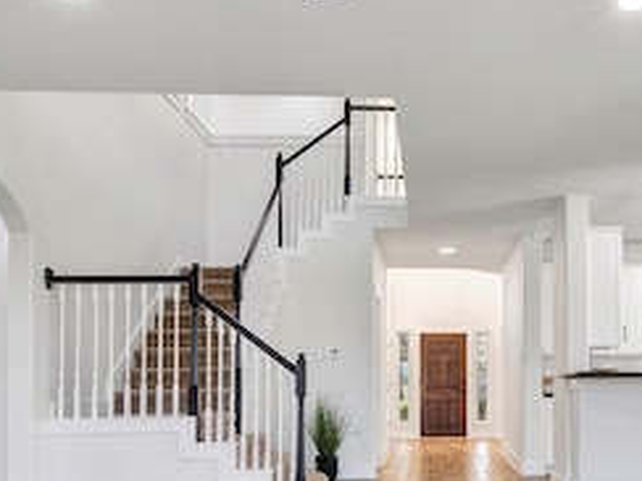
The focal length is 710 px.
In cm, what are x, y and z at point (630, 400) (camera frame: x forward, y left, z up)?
(503, -241, -123)

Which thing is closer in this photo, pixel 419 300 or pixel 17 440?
pixel 17 440

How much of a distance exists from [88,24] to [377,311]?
192 inches

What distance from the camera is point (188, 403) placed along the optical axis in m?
5.26

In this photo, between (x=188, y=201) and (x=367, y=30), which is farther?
(x=188, y=201)

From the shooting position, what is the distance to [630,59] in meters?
3.49

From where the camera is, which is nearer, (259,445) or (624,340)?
(259,445)

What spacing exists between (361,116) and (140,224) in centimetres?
281

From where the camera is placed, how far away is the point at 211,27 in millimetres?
3636

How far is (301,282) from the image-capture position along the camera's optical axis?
7907mm

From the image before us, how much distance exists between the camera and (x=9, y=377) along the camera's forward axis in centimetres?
496

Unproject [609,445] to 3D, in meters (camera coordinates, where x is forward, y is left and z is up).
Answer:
(5.12, -2.29, -1.62)

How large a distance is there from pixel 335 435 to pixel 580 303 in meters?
2.84

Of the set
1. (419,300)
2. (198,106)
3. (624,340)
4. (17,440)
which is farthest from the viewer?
(419,300)

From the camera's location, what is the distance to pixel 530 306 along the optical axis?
7622mm

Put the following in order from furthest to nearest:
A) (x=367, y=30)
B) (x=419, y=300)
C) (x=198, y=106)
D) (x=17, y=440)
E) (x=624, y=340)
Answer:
(x=419, y=300)
(x=198, y=106)
(x=624, y=340)
(x=17, y=440)
(x=367, y=30)

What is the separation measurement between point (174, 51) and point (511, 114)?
187 centimetres

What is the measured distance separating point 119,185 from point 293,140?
8.64ft

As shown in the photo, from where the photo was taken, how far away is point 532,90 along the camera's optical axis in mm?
3940

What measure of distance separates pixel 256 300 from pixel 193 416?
2.60 m

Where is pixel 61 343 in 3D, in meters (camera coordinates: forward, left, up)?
(5.20, 1.68, -0.74)

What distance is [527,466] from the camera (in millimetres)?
7047

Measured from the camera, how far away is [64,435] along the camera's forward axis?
196 inches
